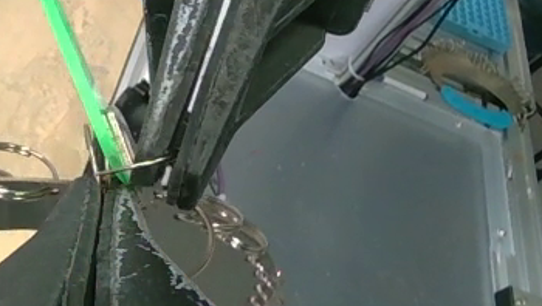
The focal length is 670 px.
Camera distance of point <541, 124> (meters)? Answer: 2.470 m
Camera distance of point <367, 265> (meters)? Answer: 0.813 m
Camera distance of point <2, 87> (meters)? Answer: 0.703 m
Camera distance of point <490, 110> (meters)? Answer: 1.065 m
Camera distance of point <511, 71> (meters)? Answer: 1.139 m
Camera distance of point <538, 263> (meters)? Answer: 0.933 m
